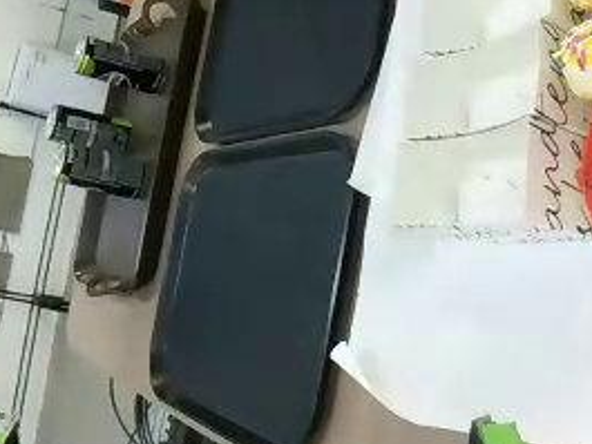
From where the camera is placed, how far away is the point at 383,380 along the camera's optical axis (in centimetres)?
47.6

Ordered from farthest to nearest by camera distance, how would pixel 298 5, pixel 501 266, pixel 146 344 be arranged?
pixel 146 344 > pixel 298 5 > pixel 501 266

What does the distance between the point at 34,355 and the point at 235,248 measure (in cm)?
341.1

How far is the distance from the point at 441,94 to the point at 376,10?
17.5 cm

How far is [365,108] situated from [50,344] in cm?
359.4

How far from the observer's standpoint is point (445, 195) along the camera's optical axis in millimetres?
447

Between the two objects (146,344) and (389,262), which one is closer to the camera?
(389,262)

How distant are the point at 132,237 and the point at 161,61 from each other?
0.234 m

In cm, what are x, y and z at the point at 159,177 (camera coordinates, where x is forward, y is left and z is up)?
(94.6, 16.1, 5.3)

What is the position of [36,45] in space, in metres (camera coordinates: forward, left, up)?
(3.997, 1.342, 0.923)

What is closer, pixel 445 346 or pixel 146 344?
pixel 445 346

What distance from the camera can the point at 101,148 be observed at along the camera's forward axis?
1.030m

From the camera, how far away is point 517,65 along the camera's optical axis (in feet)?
1.382

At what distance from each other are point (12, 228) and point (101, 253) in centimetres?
294.1

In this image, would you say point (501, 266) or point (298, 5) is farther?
point (298, 5)

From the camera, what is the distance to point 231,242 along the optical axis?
76.5 centimetres

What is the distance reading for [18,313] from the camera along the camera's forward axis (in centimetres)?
383.6

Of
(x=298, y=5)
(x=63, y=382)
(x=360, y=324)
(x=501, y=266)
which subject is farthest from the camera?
(x=63, y=382)

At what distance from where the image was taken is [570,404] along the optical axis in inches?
14.67

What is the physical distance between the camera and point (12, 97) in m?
3.864

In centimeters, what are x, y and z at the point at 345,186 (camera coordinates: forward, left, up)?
(61.9, -3.8, 2.7)

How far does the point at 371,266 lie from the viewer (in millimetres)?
509

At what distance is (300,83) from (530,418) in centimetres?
40.6
